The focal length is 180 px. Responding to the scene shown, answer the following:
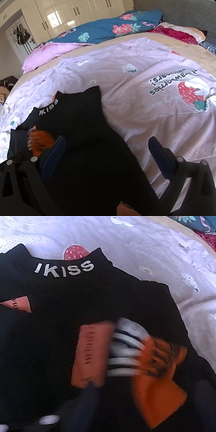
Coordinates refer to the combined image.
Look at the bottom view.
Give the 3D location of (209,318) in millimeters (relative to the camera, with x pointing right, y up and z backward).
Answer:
(232, 16, -373)

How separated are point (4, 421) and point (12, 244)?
25.7 centimetres

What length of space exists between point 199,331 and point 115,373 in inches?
8.86

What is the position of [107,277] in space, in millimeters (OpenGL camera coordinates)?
(-3, 74, -282)

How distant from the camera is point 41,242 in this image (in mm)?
285

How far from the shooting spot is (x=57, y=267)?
0.816 ft

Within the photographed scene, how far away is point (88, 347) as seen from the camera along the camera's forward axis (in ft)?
0.635

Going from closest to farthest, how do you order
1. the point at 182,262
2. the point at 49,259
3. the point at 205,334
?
1. the point at 49,259
2. the point at 205,334
3. the point at 182,262

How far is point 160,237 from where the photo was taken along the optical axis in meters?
0.517

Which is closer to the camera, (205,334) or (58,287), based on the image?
(58,287)

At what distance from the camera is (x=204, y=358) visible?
0.251 m

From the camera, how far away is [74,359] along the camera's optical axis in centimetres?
18.1

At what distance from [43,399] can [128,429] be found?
8.4cm

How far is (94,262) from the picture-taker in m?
0.284

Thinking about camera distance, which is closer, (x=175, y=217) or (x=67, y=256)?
(x=67, y=256)

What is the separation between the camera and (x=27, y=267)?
0.227m

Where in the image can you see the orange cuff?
(158, 388)

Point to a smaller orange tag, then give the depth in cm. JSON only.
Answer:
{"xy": [17, 304], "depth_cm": 19.2}

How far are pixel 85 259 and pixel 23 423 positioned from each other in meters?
0.246
